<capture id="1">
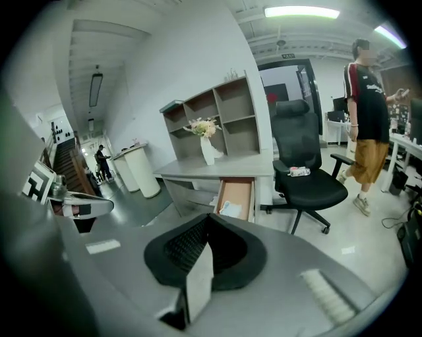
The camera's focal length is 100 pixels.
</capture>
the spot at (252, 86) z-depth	654 millimeters.
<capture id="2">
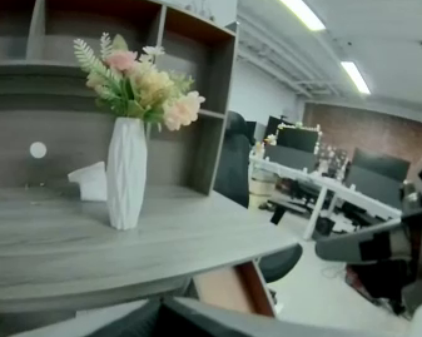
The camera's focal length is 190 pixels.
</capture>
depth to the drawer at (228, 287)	454 millimeters.
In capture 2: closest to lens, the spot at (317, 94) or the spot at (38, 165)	The spot at (38, 165).
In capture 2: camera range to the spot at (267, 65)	4377 millimeters.
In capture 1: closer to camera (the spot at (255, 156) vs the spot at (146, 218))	The spot at (255, 156).
